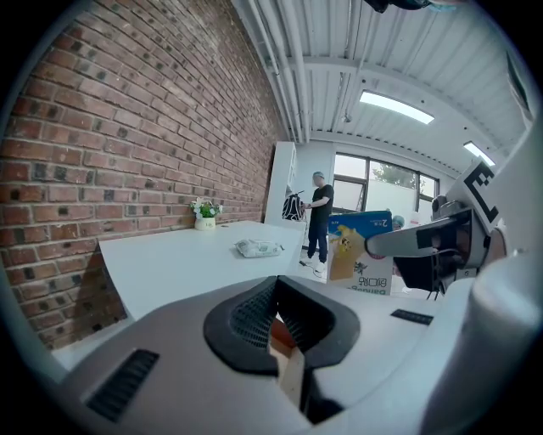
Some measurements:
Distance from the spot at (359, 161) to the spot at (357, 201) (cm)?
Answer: Roughly 106.9 cm in a straight line.
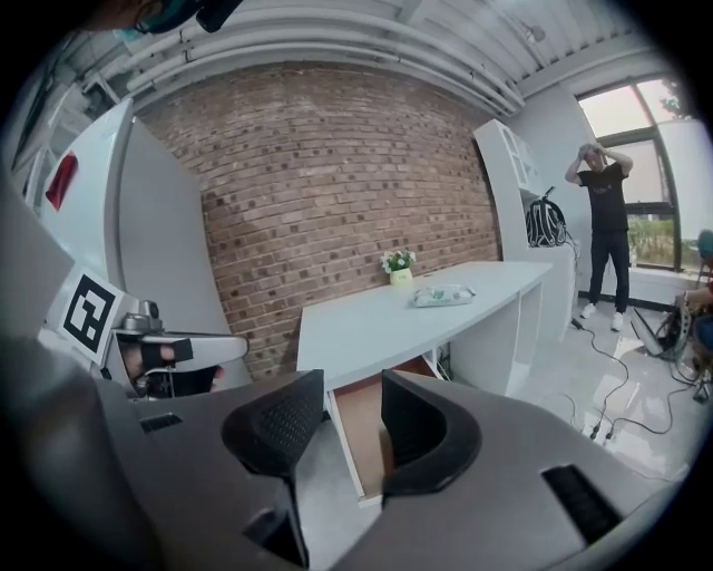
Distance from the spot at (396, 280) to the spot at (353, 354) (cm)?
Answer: Roughly 60.9 cm in a straight line.
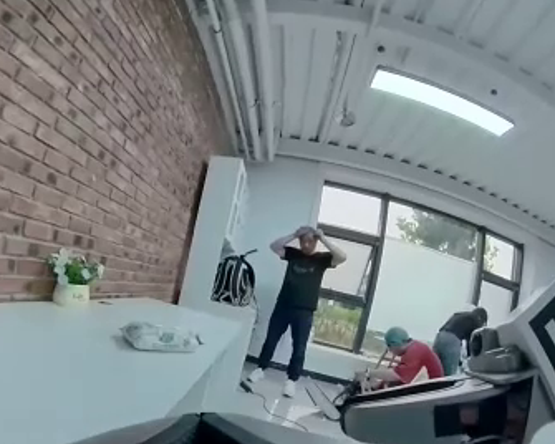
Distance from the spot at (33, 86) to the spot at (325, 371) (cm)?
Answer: Roughly 351.8 cm in a straight line.
